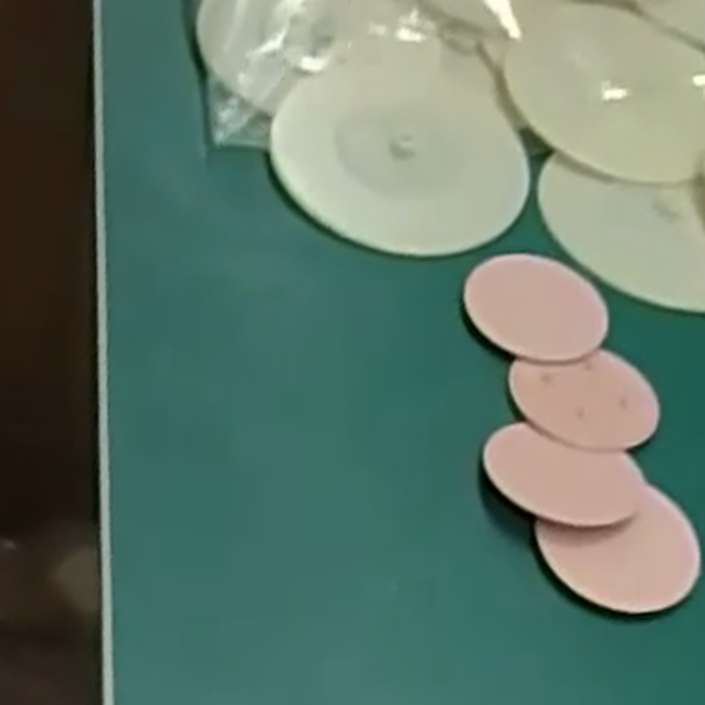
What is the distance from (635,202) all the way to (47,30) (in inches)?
16.61

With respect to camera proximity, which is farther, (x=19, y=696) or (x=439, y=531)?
(x=19, y=696)

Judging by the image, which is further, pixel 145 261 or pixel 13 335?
pixel 13 335

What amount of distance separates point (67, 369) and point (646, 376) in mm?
699

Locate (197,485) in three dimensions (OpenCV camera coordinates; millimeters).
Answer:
(-42, 36, 384)

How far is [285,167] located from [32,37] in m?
0.38

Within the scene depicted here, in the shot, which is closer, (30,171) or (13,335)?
(30,171)

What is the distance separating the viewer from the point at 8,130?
868 millimetres

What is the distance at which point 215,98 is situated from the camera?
0.47m

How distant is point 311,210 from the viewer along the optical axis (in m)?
0.46

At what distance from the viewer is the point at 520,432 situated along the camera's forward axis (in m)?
0.40

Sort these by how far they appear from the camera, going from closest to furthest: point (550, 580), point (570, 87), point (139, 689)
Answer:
point (139, 689) < point (550, 580) < point (570, 87)

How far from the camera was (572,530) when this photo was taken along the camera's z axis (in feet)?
1.24

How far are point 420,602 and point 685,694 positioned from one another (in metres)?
0.07

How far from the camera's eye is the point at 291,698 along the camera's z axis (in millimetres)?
340

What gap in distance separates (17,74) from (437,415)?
510mm

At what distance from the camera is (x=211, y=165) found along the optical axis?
18.61 inches

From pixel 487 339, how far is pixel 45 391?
70.5cm

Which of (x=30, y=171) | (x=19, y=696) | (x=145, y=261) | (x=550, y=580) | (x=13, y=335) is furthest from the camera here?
(x=13, y=335)

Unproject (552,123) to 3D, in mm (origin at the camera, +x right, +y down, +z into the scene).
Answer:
(68, -78, 487)

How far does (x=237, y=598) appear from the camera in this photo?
36.2cm

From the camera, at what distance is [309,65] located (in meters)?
0.48

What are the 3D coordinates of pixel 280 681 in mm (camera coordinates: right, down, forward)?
(-17, 79, 343)
